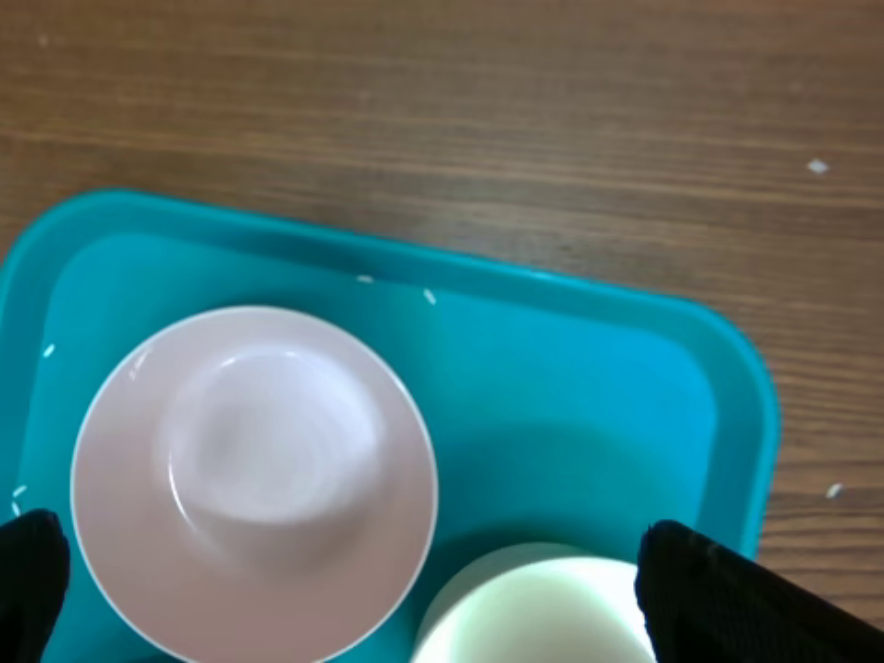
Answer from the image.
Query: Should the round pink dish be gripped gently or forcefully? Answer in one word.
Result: Gently
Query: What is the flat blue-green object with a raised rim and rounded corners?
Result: A tray
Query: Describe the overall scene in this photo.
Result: A teal tray sits on a brown wood-grain surface, holding a pale pink bowl and a white cup. Small white grain-like bits are scattered on the tray and the surface around it. Two dark gripper fingers reach in from the lower left and lower right edges.
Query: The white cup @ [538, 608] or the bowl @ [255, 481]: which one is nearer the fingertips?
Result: The white cup
